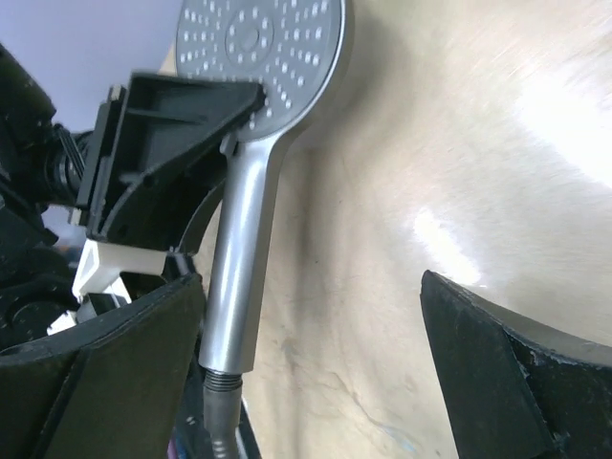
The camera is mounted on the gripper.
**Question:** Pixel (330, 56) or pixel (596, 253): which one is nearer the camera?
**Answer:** pixel (596, 253)

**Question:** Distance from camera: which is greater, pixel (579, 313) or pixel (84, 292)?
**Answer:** pixel (84, 292)

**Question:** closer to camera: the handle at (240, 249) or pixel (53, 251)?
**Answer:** the handle at (240, 249)

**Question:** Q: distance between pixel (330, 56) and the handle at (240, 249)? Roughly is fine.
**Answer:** about 11 cm

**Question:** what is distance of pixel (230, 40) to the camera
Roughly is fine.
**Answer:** about 21 cm

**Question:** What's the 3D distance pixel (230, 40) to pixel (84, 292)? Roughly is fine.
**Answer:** about 18 cm

